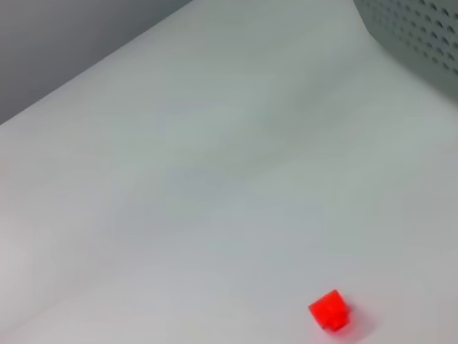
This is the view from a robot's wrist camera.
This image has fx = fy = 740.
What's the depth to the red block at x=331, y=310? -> 34.9 cm.
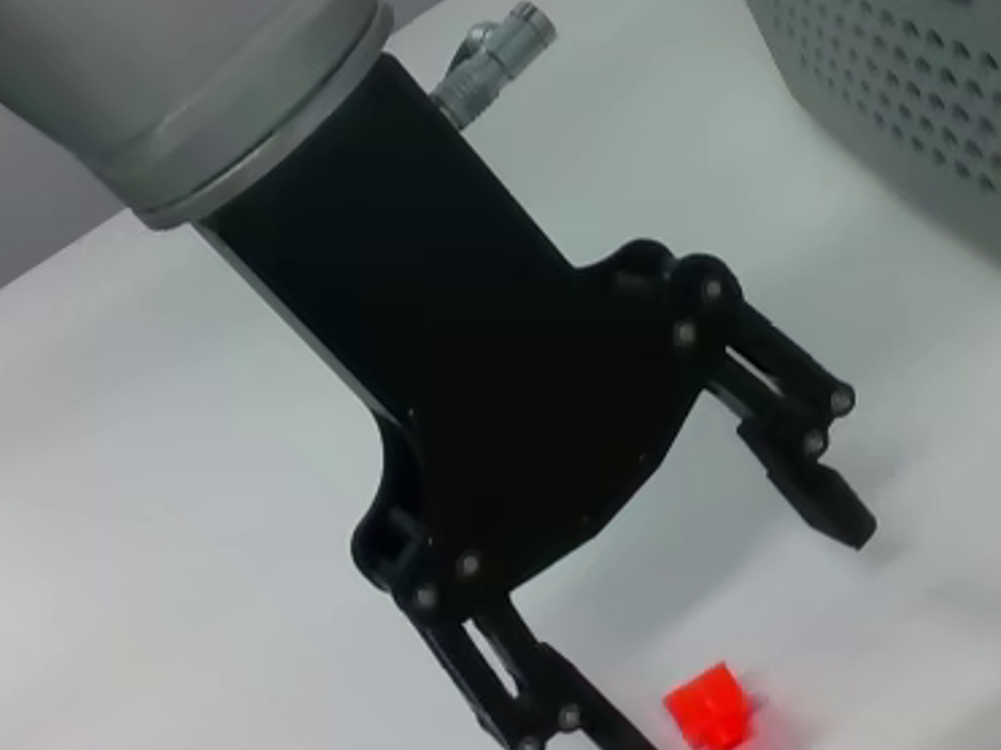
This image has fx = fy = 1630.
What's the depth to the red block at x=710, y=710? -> 34.3 cm.
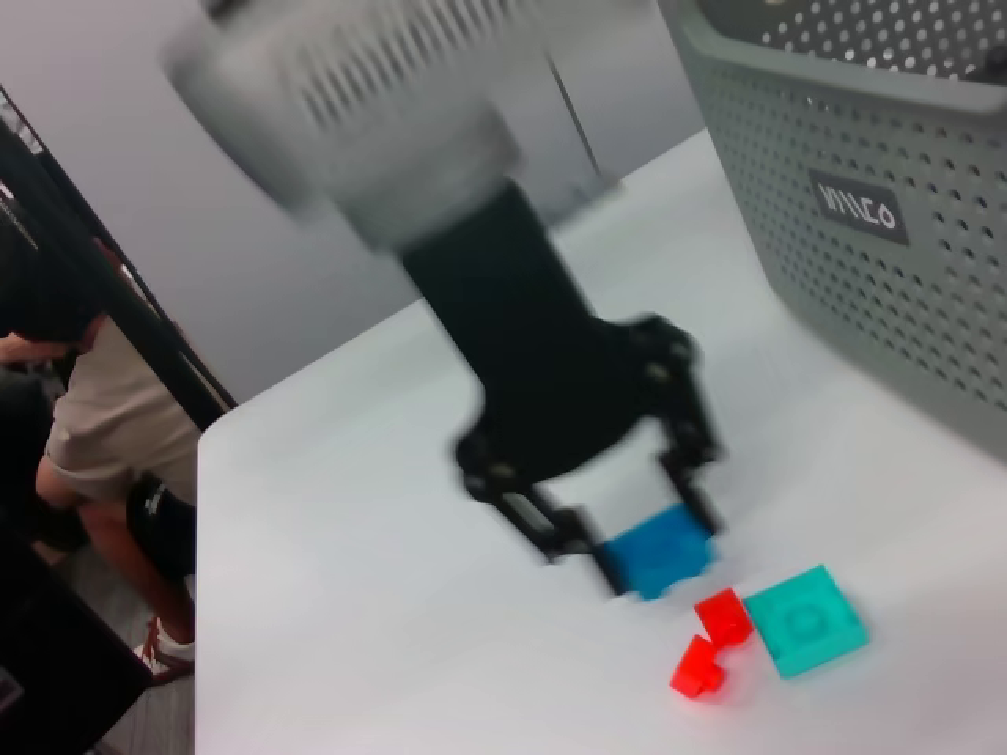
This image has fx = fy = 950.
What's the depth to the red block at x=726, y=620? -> 34.1 cm.
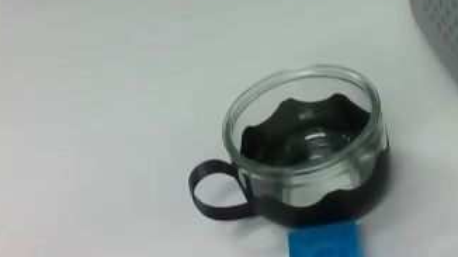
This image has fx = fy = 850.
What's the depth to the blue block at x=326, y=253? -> 37.5 cm.
